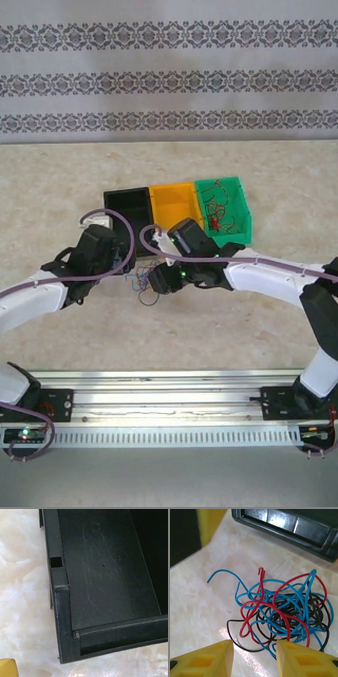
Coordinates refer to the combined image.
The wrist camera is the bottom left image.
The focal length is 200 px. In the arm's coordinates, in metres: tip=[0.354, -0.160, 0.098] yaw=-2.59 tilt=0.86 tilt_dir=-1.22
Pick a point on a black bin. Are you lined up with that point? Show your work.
Black bin: pixel (106, 571)
Where the gripper would land if it went straight down: (71, 672)
Error right in the image ≈ 0.030 m
Error up in the image ≈ 0.100 m
Image right, in the arm's axes = (cos(yaw), sin(yaw)) = (cos(-2.59), sin(-2.59)) = (-0.852, -0.524)
Image up, in the arm's axes = (-sin(yaw), cos(yaw)) = (0.524, -0.852)
Move = error right × image right + error up × image up = 0.030 × (-0.852, -0.524) + 0.100 × (0.524, -0.852) = (0.027, -0.101) m
New position = tip + move = (0.354, -0.160) + (0.027, -0.101) = (0.381, -0.261) m
Distance to move = √(0.027² + (-0.101)²) = 0.105 m
Lined up (within 0.02 m)? 0.105 ≥ 0.02, so no
